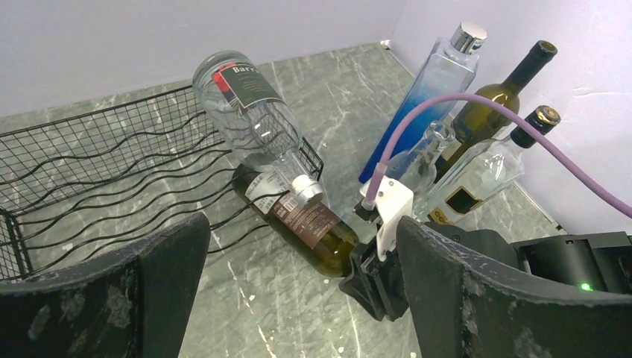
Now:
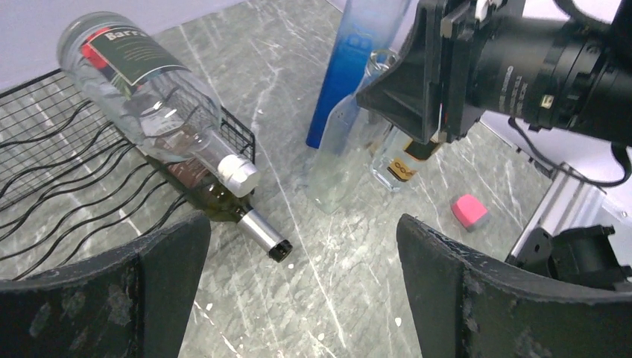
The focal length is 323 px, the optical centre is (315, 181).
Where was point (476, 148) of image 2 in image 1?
[515, 216]
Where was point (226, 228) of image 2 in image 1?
[278, 236]
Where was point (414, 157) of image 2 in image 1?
[453, 209]
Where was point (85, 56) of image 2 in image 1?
[214, 80]
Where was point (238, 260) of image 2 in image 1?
[283, 265]
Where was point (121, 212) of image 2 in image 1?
[199, 203]
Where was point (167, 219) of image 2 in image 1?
[233, 218]
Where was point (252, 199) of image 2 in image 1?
hidden
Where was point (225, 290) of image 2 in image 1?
[267, 287]
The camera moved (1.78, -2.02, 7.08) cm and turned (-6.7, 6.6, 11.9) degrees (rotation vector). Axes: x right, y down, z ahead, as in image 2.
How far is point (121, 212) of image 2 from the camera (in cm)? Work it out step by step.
In image 1: (199, 203)
Lens distortion: small
Corrected for the turn = (199, 203) rotated by (6.7, -6.6, -11.9) degrees = (160, 194)
Disparity in x = 160 − 121 = 39 px
Pixels from centre = 160 − 315 = -155 px
Depth = (focal length × move right − pixels from centre × move ahead) / disparity = (323 × 1.78 − (-155) × 7.08) / 39 = (574.94 − (-1097.4)) / 39 = 1672.34 / 39 = 42.9 cm
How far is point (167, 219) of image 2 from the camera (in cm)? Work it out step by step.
In image 1: (233, 218)
Lens distortion: small
Corrected for the turn = (233, 218) rotated by (6.7, -6.6, -11.9) degrees = (199, 201)
Disparity in x = 199 − 167 = 32 px
Pixels from centre = 199 − 315 = -116 px
Depth = (focal length × move right − pixels from centre × move ahead) / disparity = (323 × 1.78 − (-116) × 7.08) / 32 = (574.94 − (-821.28)) / 32 = 1396.22 / 32 = 43.6 cm
